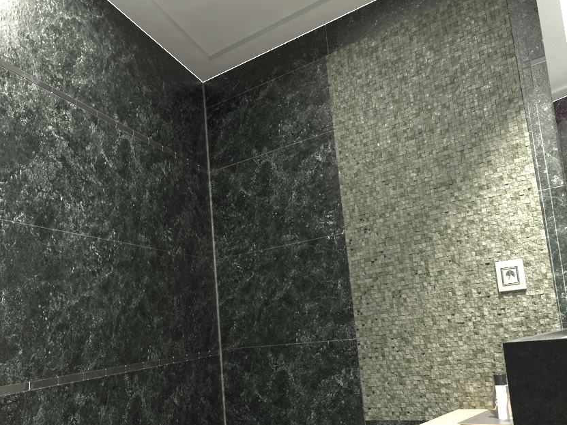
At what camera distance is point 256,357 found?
3.48 meters

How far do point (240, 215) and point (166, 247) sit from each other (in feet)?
1.95

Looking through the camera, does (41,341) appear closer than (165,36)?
Yes

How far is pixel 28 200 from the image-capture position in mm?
2288

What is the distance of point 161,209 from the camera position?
3.23m

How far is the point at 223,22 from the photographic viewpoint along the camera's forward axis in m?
3.32

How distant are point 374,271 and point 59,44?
172 cm

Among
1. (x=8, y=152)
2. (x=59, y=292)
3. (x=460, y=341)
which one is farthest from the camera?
(x=460, y=341)

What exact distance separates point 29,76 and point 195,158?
4.66 feet

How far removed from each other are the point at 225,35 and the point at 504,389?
7.91ft

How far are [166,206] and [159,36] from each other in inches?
36.8

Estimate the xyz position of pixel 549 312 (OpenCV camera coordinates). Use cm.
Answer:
(109, 41, 233)

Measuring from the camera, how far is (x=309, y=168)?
3.32 meters

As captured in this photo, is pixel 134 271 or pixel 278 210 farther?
pixel 278 210

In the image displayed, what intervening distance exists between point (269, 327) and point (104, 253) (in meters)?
1.12

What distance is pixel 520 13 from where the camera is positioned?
2531 millimetres

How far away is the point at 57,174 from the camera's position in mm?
2464

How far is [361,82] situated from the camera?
311 centimetres

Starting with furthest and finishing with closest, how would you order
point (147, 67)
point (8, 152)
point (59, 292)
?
1. point (147, 67)
2. point (59, 292)
3. point (8, 152)

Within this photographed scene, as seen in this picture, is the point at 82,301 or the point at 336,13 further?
the point at 336,13

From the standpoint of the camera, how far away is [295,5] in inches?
125

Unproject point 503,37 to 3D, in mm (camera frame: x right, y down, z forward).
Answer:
(981, -782, 2573)

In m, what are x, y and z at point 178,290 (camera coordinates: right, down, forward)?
(-0.56, 0.42, 3.29)
